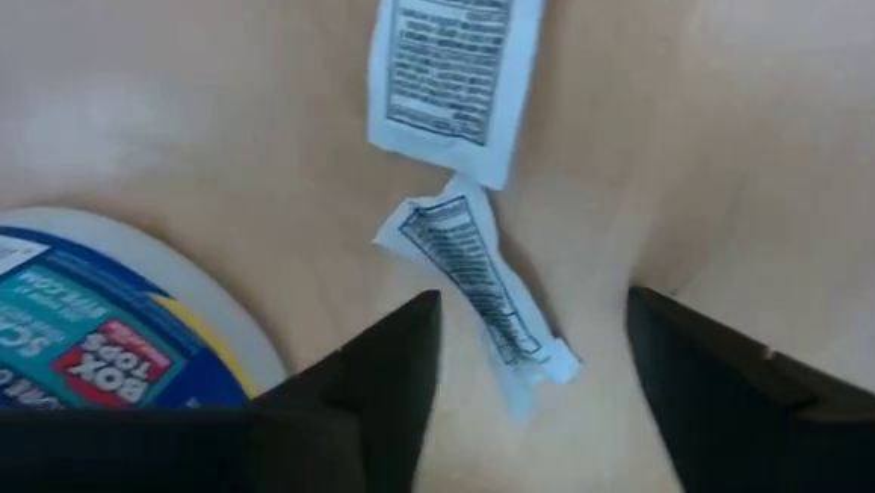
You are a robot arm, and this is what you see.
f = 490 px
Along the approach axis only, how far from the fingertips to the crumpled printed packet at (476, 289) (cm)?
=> 0.5 centimeters
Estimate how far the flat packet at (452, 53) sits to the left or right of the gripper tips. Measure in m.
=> 0.017 meters left
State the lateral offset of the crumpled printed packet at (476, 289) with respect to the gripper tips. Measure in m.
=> 0.013 meters left
